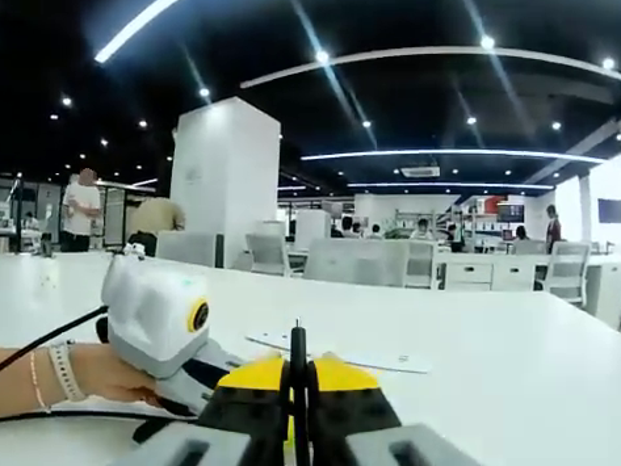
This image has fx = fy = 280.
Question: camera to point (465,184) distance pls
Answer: 514 cm

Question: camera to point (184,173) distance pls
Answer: 318 cm

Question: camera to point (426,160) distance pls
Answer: 497 cm

